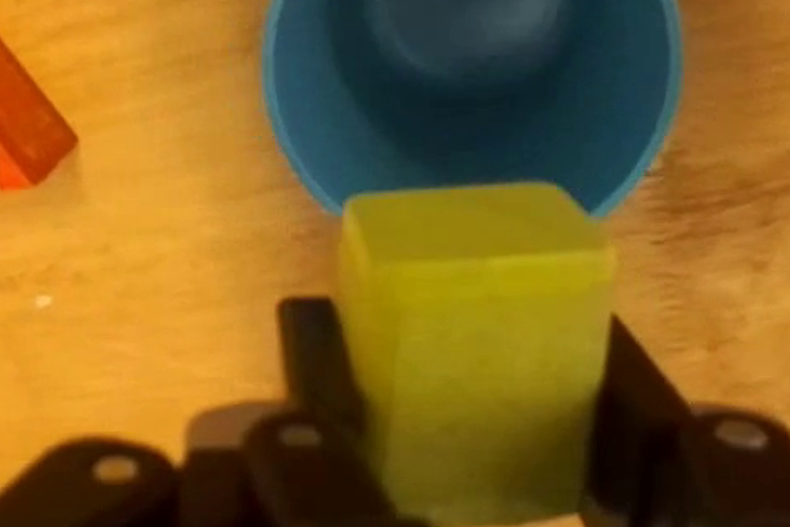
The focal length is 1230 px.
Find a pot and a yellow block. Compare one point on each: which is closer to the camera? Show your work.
Pot: at (307, 74), depth ≈ 24.7 cm
Yellow block: at (478, 311), depth ≈ 13.6 cm
Comparison: 13.6 < 24.7
Closer to the camera: yellow block
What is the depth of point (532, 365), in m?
0.139
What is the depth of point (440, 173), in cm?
26.8
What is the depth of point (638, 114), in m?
0.228
